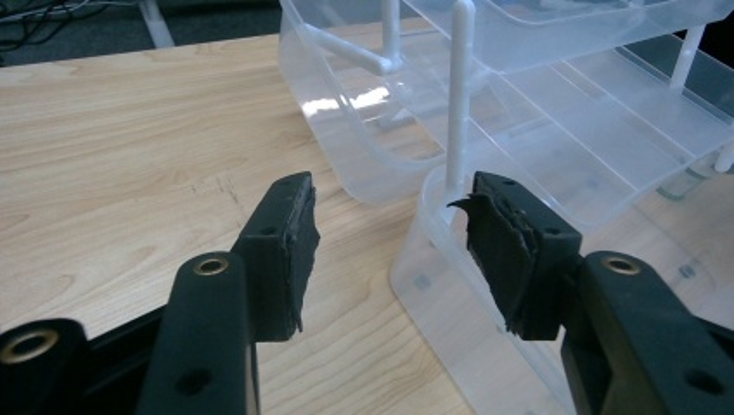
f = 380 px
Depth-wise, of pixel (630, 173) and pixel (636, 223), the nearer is pixel (630, 173).
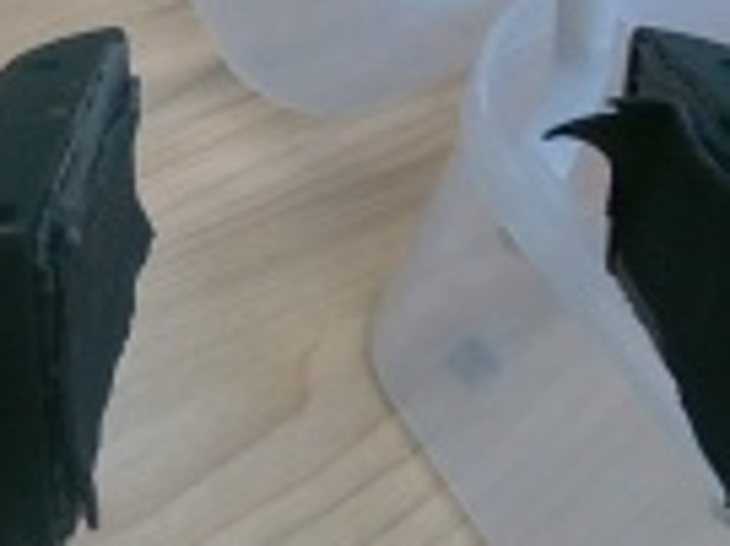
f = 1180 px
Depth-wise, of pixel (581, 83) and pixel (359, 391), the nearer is pixel (581, 83).
